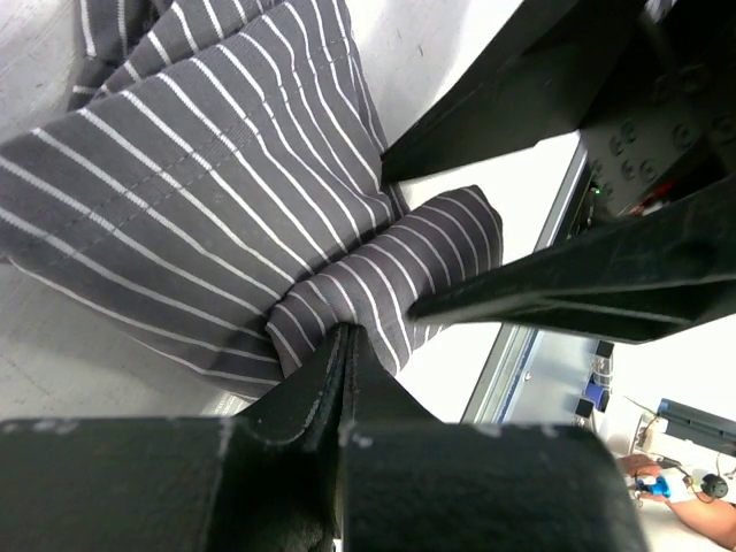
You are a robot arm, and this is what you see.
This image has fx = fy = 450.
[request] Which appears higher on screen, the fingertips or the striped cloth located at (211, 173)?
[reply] the striped cloth located at (211, 173)
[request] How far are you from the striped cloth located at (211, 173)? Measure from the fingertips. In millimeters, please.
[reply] 66 millimeters
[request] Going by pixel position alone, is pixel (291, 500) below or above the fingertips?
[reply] below
